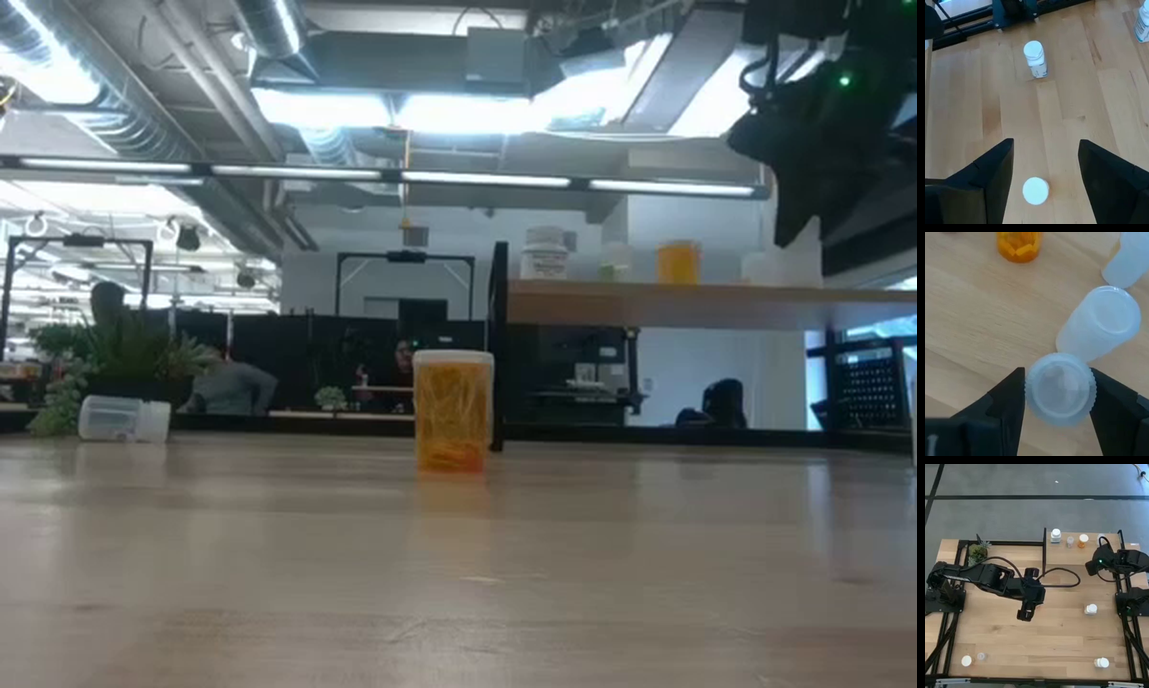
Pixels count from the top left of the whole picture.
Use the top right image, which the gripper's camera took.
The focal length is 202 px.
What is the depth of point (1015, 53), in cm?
52.8
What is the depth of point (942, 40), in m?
0.59
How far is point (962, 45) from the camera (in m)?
0.58
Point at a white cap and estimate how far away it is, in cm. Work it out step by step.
Pixel: (1034, 190)
Edge pixels: (1035, 176), (1035, 204)
Apparent size = 204 − 176 = 28 px
Physical size ≈ 4.5 cm
Distance = focal length × physical size / apparent size = 202 × 4.5 / 28 = 32.5 cm
